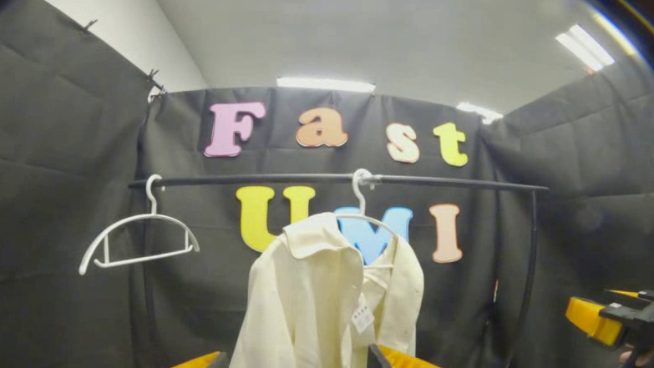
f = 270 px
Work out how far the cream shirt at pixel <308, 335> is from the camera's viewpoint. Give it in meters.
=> 0.340m
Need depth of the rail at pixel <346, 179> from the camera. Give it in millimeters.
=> 525mm
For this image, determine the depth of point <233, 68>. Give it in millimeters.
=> 2619mm
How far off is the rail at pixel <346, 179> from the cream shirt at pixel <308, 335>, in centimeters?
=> 33.0cm
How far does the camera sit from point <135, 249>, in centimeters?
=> 96.8cm
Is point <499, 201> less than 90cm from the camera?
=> no
